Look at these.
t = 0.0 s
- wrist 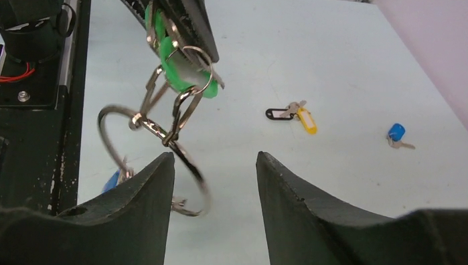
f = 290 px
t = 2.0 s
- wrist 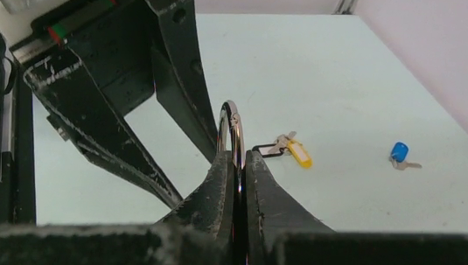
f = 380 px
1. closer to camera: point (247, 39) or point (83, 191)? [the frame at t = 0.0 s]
point (83, 191)
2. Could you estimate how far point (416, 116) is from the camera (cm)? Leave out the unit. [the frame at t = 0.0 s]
57.5
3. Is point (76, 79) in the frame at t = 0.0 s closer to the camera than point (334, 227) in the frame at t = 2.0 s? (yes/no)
yes
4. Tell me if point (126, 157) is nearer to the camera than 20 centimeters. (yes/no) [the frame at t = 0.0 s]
no
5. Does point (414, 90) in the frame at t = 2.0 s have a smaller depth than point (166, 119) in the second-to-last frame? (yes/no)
no
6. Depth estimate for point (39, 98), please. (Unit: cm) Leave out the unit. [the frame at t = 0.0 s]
36.1
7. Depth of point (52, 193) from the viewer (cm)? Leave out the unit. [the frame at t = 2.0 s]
43.0
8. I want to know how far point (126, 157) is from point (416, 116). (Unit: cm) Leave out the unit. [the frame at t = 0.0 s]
53.7
